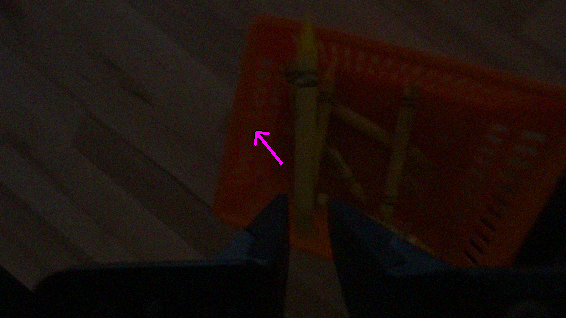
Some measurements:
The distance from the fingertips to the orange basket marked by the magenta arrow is 0.077 meters.
